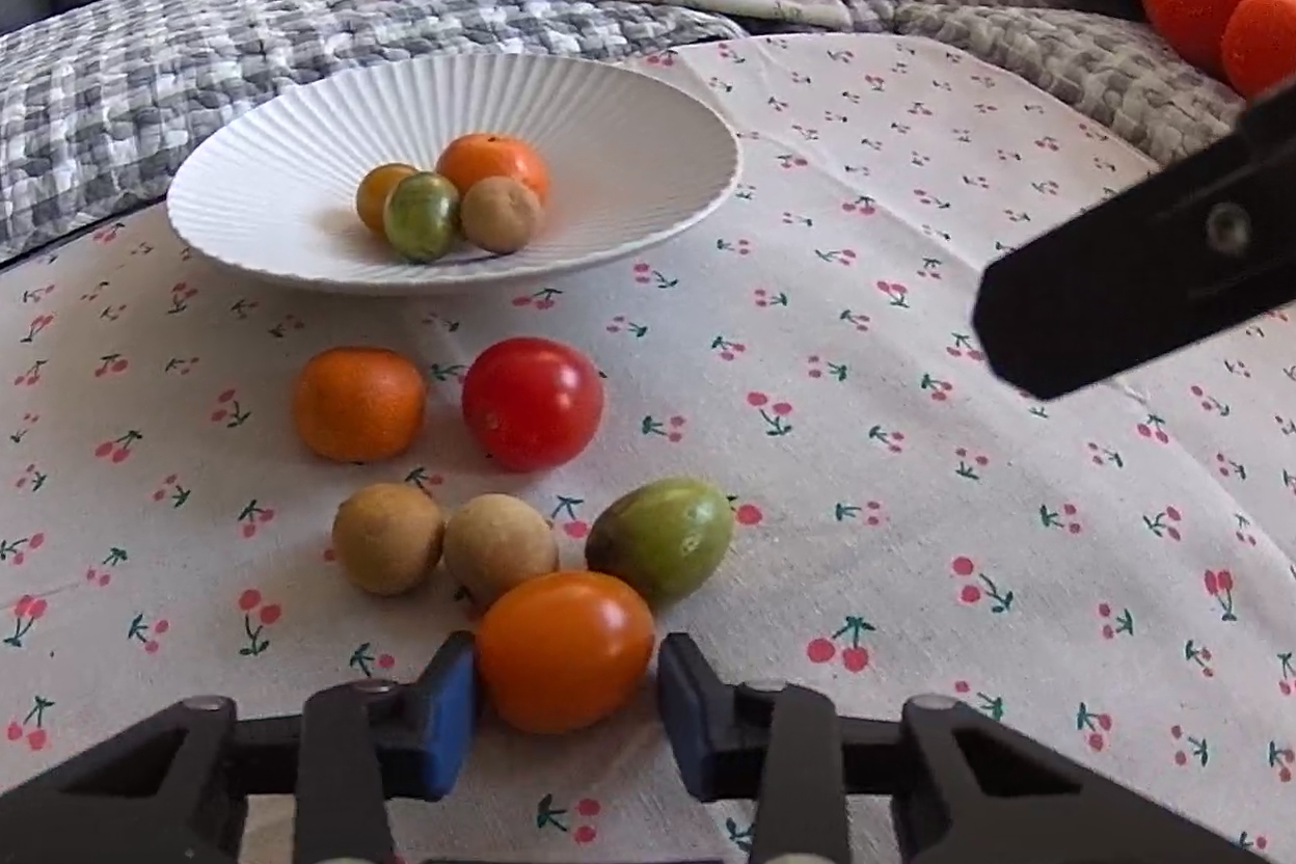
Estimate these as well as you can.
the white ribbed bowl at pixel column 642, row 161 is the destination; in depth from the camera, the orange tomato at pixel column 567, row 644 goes farther
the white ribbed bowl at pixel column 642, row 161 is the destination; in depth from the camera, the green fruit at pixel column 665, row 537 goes farther
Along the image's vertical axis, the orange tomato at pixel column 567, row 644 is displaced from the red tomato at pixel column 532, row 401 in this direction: down.
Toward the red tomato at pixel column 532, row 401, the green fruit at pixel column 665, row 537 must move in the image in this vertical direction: up.
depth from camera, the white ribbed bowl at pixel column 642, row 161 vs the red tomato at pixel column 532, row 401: farther
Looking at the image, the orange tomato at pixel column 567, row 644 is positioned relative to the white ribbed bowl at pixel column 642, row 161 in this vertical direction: down.
